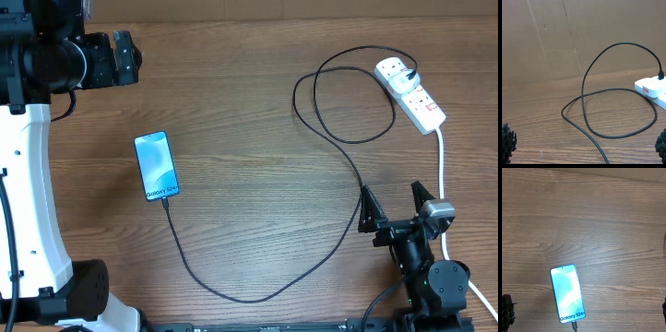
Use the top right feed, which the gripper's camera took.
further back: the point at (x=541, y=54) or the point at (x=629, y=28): point at (x=541, y=54)
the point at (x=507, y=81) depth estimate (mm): 749
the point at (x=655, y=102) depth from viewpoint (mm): 380
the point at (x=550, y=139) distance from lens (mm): 355
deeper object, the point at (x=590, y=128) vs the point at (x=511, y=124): point at (x=511, y=124)
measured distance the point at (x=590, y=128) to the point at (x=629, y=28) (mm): 395
